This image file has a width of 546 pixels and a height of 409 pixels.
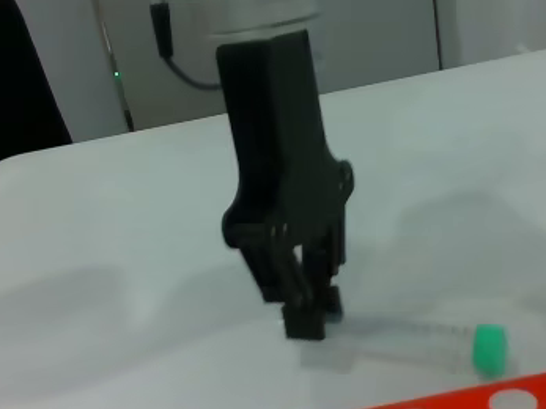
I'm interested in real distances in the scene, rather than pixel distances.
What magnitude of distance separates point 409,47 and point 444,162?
4.167 ft

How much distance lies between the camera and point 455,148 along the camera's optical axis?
669mm

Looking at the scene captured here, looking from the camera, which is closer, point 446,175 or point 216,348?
point 216,348

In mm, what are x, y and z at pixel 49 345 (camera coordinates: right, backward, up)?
(-121, -526, -77)

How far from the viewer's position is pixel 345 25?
1.823m

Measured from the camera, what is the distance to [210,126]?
30.09 inches

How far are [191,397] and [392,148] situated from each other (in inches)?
11.15

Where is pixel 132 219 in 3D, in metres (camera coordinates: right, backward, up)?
(-0.094, -0.642, -0.010)

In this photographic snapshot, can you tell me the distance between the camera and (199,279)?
563mm

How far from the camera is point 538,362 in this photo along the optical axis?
0.451 m

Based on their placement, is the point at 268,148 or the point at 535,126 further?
the point at 535,126

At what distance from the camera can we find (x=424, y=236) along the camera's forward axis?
57.0cm

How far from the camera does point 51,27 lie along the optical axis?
175.9cm

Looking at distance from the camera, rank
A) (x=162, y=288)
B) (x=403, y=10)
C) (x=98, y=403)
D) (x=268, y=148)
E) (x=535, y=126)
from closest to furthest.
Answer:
1. (x=268, y=148)
2. (x=98, y=403)
3. (x=162, y=288)
4. (x=535, y=126)
5. (x=403, y=10)

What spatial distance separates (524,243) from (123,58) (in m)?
1.355

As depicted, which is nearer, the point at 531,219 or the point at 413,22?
the point at 531,219

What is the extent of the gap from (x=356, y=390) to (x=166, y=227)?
0.218 meters

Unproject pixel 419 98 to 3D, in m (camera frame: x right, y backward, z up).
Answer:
(0.117, -0.758, 0.085)

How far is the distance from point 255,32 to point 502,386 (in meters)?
0.169

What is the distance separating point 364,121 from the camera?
0.732m

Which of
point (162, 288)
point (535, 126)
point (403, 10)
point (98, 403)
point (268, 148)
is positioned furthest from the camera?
point (403, 10)

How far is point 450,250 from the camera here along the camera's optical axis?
0.552 m

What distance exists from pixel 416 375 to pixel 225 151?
0.309m
